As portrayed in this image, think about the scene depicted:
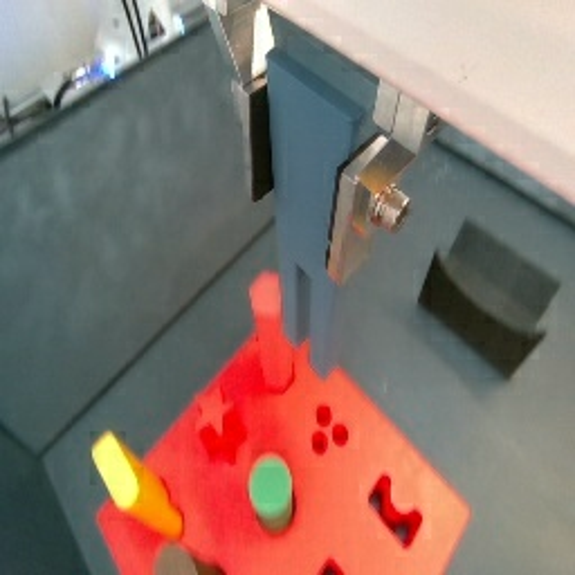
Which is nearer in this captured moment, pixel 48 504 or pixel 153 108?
pixel 48 504

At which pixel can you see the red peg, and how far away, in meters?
(266,333), 0.284 meters

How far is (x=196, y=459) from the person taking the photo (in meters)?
0.323

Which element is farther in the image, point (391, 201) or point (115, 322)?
point (115, 322)

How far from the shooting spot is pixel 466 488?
13.69 inches

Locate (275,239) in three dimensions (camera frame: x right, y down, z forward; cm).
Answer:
(-0.8, -5.4, 50.4)

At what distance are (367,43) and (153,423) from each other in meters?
0.386

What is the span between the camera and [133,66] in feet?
1.353

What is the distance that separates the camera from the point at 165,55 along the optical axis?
42.8cm

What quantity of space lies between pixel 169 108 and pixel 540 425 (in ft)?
1.646

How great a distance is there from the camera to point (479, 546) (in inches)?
12.80

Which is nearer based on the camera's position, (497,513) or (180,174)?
(497,513)

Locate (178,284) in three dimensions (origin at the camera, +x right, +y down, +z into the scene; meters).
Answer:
(-0.130, -0.005, 0.448)

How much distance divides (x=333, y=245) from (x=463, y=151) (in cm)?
52.3

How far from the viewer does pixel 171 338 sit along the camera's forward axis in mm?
440

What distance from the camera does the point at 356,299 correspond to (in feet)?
1.484

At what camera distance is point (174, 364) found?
42.3 centimetres

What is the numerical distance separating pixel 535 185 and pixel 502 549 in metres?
0.383
